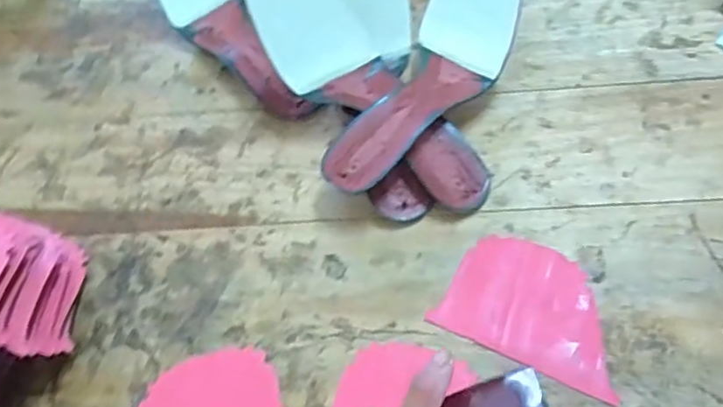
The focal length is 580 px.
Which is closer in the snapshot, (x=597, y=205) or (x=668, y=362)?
(x=668, y=362)

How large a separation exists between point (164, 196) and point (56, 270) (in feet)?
0.33

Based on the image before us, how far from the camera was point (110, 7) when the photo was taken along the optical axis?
643 millimetres

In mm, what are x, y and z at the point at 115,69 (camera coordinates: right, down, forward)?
(-241, -133, 593)

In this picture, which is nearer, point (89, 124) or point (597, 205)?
point (597, 205)

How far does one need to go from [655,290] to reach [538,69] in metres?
0.23

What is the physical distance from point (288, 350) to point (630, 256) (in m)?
0.26

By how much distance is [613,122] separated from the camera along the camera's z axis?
0.48 meters

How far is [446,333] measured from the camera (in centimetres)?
40.9

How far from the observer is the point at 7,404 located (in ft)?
1.40

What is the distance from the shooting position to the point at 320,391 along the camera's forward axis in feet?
1.32

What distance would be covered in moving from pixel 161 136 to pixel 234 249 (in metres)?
0.14

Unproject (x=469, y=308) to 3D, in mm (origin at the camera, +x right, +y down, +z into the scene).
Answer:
(79, 76, 415)

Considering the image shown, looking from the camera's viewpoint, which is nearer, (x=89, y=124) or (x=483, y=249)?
(x=483, y=249)

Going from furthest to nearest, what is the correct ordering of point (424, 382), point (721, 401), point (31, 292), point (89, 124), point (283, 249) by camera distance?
point (89, 124)
point (283, 249)
point (31, 292)
point (721, 401)
point (424, 382)

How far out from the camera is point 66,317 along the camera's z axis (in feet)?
1.44

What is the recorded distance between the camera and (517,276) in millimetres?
421

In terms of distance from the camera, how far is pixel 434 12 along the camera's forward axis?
515 mm

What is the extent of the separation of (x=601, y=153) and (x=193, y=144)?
35.3 cm

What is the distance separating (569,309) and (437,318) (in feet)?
0.31

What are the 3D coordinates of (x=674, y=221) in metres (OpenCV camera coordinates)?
(0.241, 0.014, 0.426)

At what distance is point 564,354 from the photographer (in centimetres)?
38.8

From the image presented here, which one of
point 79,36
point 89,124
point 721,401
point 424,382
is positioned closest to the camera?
point 424,382
